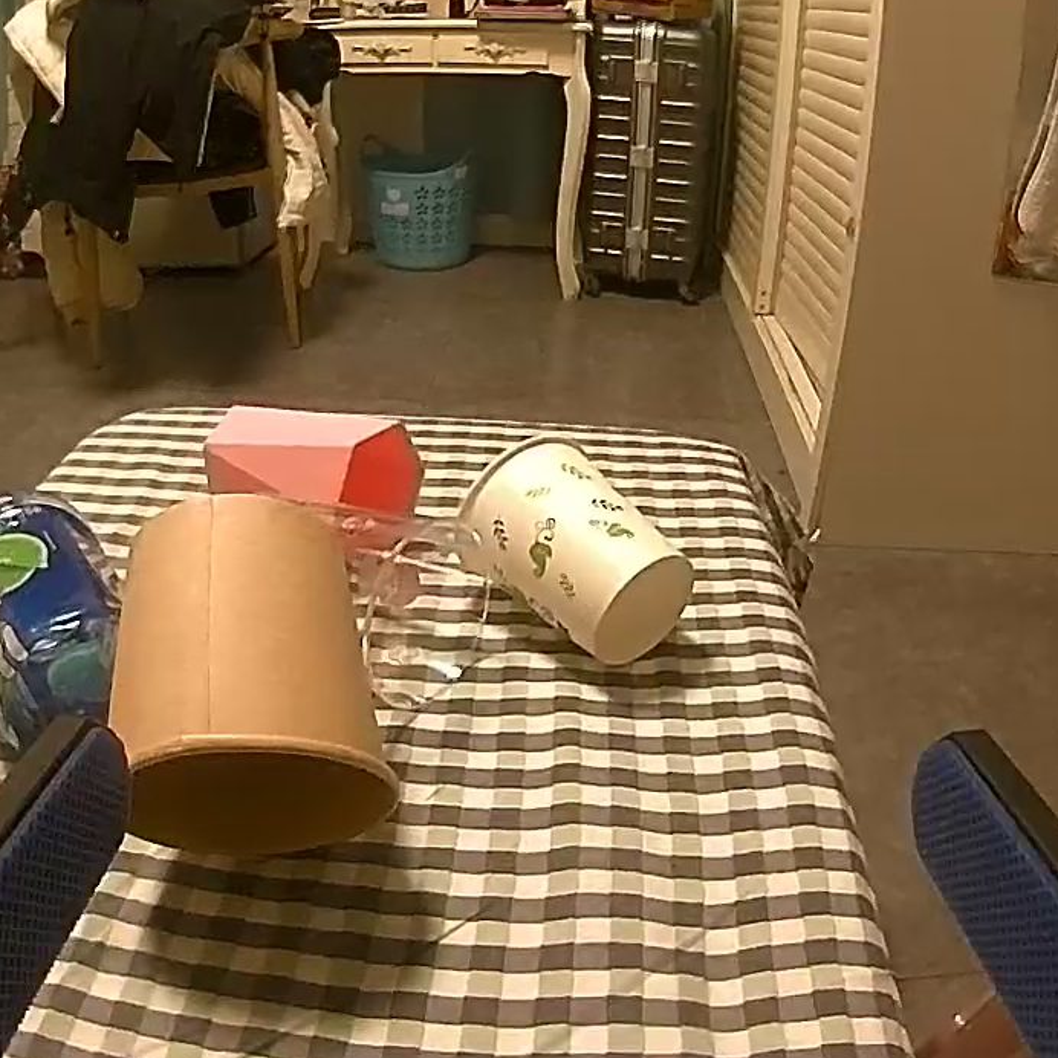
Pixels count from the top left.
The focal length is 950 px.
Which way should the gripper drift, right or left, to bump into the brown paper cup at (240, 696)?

Left.

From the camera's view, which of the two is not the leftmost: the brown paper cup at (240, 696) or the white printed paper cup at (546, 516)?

The white printed paper cup.

